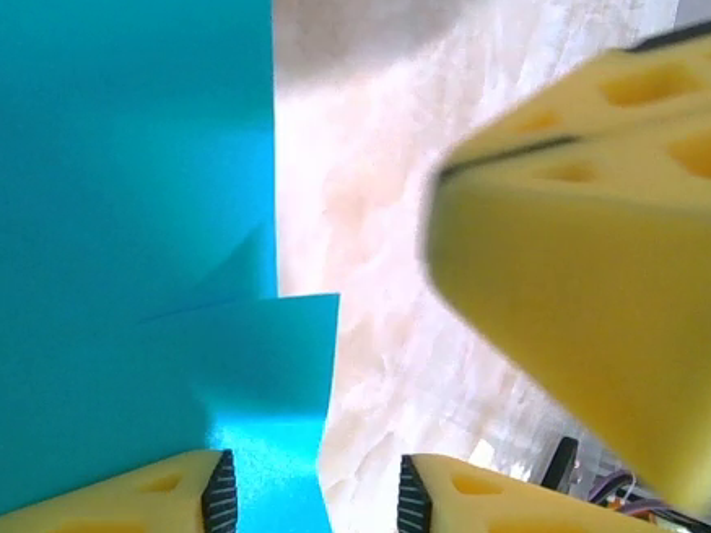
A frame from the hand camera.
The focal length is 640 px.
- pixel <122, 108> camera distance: 3 in
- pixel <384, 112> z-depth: 5 in
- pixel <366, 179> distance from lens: 5 in
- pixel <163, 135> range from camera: 3 in
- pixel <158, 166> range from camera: 3 in
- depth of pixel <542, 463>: 17 in
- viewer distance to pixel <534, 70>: 8 in
